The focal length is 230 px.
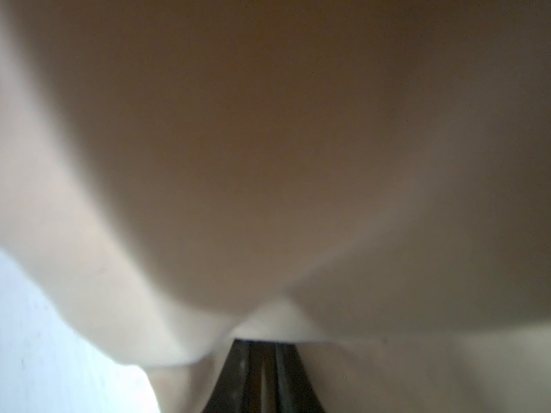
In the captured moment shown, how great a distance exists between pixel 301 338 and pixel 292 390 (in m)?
0.039

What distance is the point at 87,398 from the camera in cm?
9.0

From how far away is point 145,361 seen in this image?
0.096 meters

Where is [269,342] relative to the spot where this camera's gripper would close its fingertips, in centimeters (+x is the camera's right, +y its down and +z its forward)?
(0.4, -0.6, -1.6)

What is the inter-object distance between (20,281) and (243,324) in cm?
10.0

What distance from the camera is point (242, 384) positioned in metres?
0.064

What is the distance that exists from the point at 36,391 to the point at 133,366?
36 millimetres

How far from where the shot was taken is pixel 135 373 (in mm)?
95

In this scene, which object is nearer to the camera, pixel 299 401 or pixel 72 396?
pixel 299 401

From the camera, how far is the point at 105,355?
95mm

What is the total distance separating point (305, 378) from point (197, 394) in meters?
0.052

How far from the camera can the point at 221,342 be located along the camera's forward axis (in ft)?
0.323

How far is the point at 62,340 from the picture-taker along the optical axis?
9.3 cm

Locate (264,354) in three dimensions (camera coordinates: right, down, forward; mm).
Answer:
(-4, 45, 76)

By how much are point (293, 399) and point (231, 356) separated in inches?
0.92

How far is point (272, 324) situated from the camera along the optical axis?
0.100 metres

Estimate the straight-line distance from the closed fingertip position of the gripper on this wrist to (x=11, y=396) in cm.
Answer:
10.1

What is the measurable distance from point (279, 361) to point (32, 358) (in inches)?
4.06

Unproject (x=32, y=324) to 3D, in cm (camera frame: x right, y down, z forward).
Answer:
(-10.3, 4.7, 9.4)

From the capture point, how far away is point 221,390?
0.062 meters

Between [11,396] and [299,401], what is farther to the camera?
[11,396]

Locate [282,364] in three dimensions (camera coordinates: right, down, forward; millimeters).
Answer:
(2, 45, 71)
